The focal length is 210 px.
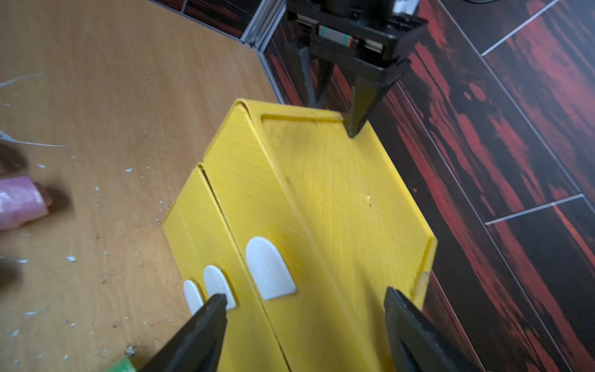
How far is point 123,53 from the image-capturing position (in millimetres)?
340

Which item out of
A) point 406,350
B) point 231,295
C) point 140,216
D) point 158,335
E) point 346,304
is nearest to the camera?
point 406,350

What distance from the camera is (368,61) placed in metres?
0.166

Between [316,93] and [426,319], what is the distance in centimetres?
20.0

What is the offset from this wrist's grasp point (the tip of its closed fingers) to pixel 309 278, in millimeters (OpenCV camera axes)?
(4, 1, 27)

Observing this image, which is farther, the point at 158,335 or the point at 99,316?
the point at 158,335

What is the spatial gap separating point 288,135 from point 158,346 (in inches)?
9.86

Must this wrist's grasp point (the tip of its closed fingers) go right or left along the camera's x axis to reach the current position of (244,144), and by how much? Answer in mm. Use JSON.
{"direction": "left", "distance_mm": 38}

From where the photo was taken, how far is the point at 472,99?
1.110 feet

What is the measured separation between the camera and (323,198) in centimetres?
15.2

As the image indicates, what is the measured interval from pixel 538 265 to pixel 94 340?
561 mm

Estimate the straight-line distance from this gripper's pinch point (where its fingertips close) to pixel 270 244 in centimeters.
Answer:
4.7

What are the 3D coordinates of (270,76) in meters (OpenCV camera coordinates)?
(-0.092, -0.305, 0.628)

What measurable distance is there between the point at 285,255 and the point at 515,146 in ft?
1.278

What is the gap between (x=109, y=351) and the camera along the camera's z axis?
0.649 ft

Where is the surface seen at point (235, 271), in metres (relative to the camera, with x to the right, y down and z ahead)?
(-0.053, 0.065, 0.166)

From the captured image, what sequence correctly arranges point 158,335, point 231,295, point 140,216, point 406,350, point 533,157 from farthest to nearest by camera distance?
point 533,157, point 140,216, point 158,335, point 231,295, point 406,350

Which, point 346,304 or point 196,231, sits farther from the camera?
point 196,231

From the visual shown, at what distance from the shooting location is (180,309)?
0.806ft

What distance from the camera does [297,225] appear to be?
121 millimetres

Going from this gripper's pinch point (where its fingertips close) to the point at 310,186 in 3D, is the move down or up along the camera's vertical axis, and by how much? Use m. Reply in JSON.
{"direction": "up", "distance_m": 0.049}

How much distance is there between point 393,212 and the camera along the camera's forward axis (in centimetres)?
21.9

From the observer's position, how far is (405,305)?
0.265 ft

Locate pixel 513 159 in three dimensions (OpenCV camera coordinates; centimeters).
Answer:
(32.1, -3.5, 31.5)

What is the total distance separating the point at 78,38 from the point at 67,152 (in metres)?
0.184

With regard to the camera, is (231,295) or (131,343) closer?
(231,295)

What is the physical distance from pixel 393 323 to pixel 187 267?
0.738 feet
